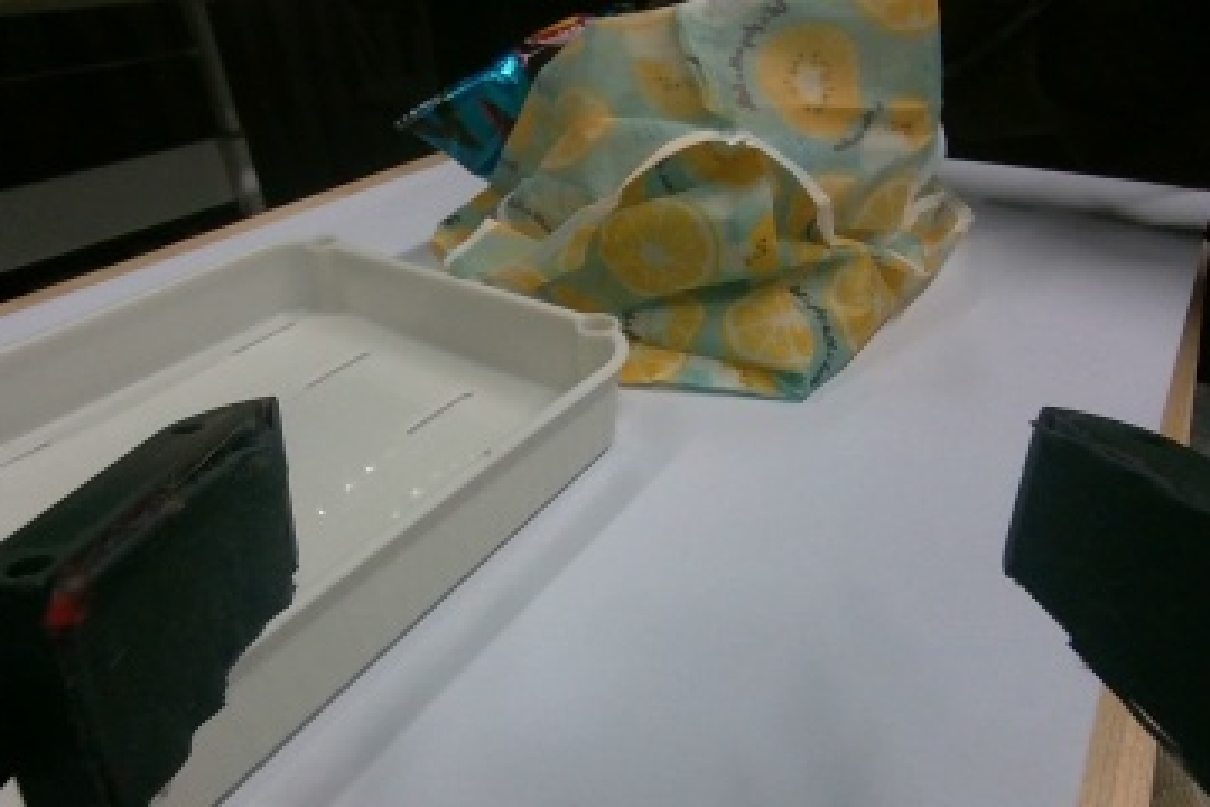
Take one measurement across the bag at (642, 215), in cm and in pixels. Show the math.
Physical span ≈ 24.3 cm
Edge pixels: (434, 248), (935, 170)
Span in pixels = √((935 − 434)² + (248 − 170)²) = 507 px
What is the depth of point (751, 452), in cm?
26.7
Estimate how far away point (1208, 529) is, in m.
0.063
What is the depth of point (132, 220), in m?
1.648
